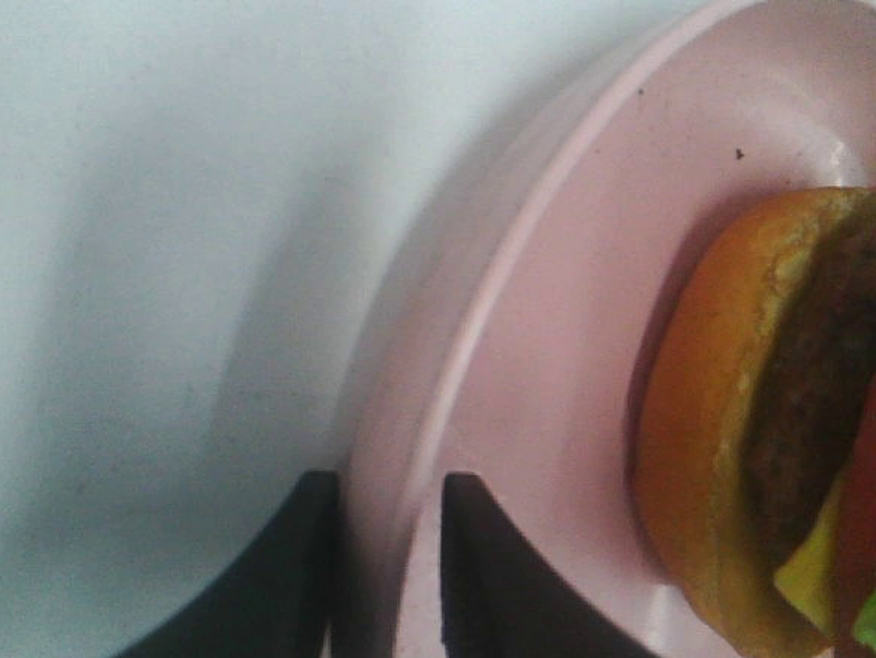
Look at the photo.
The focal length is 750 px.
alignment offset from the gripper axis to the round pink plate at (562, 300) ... right: 3.0 cm, up: 2.9 cm
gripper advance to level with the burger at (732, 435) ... 1.2 cm
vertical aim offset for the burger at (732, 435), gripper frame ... up: 0.9 cm
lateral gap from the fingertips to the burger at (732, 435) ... right: 5.8 cm
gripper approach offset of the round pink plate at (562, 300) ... 2.7 cm
